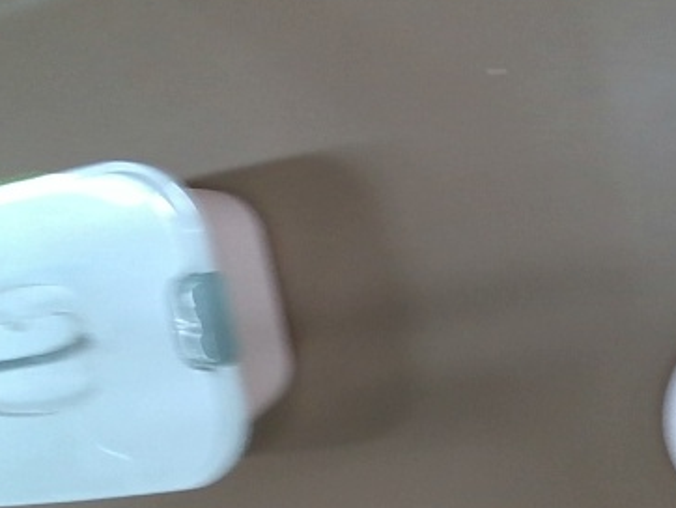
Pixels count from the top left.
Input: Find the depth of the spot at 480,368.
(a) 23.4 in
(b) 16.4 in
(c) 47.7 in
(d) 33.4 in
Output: (a)
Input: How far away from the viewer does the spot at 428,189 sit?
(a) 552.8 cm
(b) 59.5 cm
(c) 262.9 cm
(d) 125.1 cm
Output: (b)
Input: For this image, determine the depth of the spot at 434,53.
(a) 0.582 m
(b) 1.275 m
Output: (a)
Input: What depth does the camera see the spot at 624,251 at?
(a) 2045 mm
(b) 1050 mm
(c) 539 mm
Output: (c)
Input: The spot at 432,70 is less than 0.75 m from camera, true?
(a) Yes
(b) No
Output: (a)
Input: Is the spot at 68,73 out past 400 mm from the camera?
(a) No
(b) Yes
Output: (b)
